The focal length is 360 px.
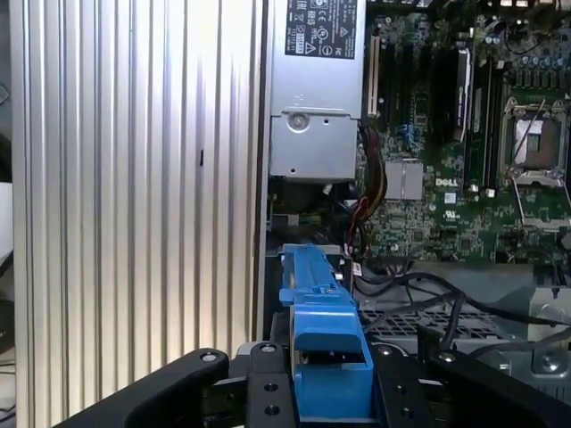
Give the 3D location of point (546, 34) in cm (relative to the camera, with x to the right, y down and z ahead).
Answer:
(30.5, -21.6, 40.9)

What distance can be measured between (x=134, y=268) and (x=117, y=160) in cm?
13.6

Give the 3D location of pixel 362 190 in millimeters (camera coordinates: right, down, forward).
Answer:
(80, -30, 366)

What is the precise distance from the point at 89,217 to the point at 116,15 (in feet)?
0.81

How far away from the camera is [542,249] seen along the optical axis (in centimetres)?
42.8

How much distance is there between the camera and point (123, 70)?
425 mm

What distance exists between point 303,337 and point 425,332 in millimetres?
156

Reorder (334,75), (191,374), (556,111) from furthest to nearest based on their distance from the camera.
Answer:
(556,111)
(334,75)
(191,374)

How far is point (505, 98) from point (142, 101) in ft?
1.43

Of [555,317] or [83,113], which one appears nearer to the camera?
[555,317]

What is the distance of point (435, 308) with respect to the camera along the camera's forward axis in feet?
1.43

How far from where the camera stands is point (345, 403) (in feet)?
0.32

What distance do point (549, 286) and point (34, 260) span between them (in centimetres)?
58.7

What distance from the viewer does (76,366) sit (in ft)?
1.45

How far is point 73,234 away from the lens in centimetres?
43.9

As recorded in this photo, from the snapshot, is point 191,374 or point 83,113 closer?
point 191,374

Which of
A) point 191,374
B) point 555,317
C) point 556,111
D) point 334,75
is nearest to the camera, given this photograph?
point 191,374

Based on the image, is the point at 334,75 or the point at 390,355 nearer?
the point at 390,355

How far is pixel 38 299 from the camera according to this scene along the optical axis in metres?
0.44

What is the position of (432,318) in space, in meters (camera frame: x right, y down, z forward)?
(0.167, 0.114, 0.400)

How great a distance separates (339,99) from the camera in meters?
0.26

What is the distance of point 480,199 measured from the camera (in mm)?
420

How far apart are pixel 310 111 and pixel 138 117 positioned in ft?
0.87
